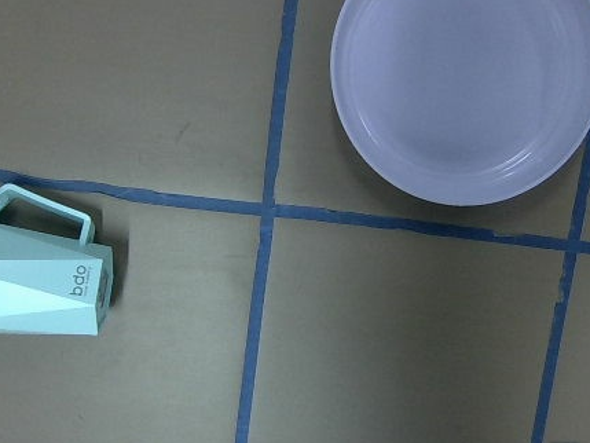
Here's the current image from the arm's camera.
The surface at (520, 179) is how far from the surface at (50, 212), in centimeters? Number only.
35.6
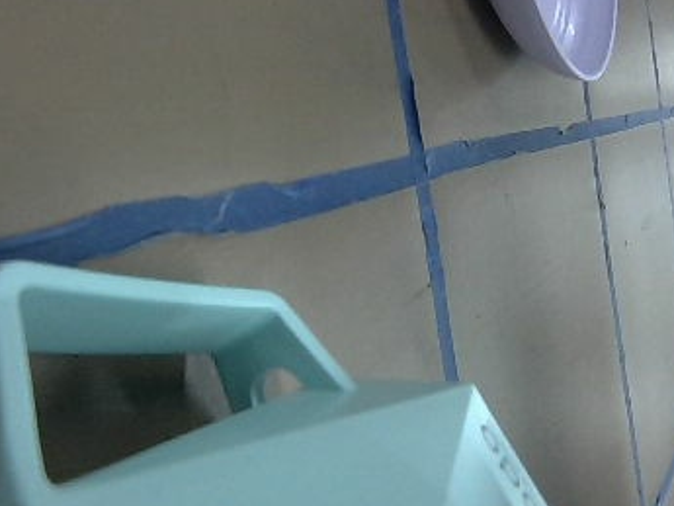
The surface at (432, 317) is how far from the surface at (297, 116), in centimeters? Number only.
9.3
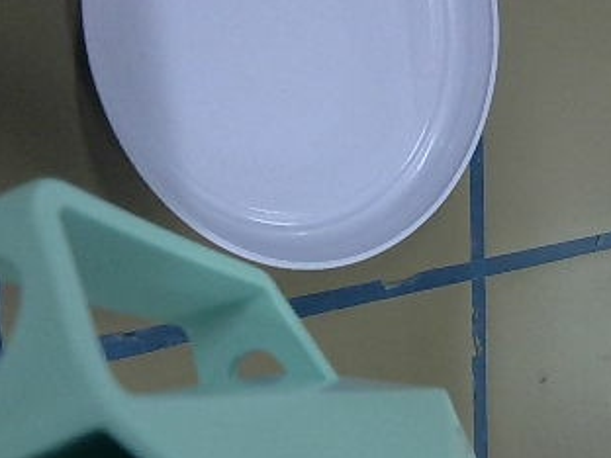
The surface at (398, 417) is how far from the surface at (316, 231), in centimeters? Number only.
24.1
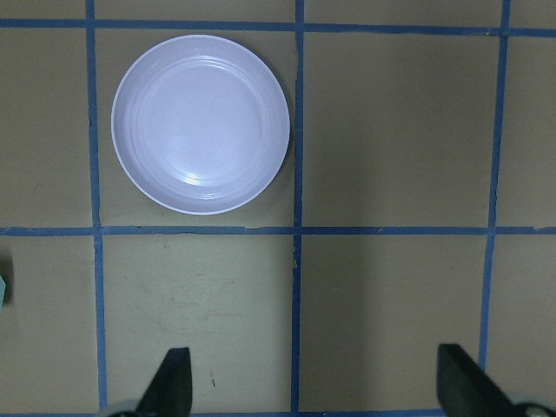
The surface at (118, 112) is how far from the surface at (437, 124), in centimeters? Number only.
37.6
